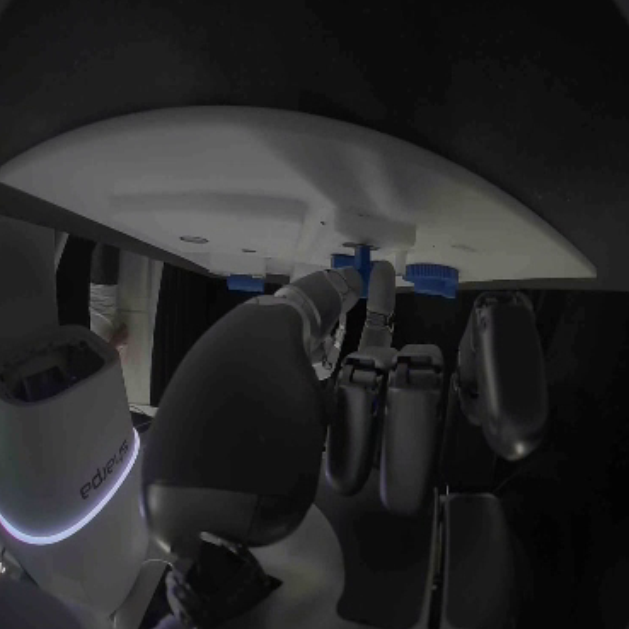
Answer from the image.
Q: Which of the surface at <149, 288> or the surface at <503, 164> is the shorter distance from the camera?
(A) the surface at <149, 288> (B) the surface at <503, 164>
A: (B)
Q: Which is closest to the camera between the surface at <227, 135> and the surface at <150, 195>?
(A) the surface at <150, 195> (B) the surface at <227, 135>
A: (B)
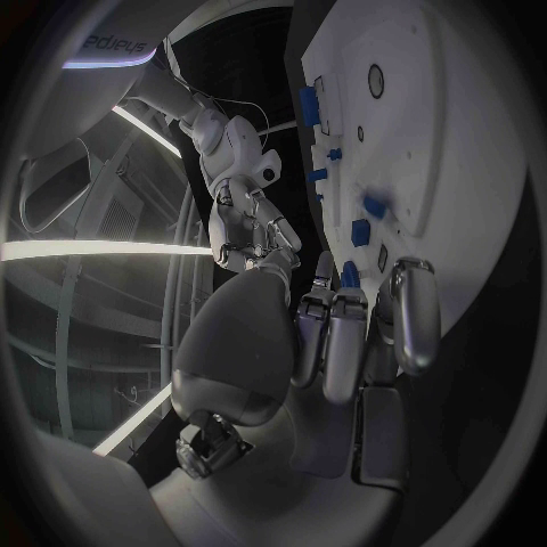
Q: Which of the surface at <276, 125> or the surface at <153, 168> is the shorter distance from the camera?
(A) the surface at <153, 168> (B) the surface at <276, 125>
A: (B)
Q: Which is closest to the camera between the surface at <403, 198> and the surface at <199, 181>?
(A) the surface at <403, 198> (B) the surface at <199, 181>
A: (A)
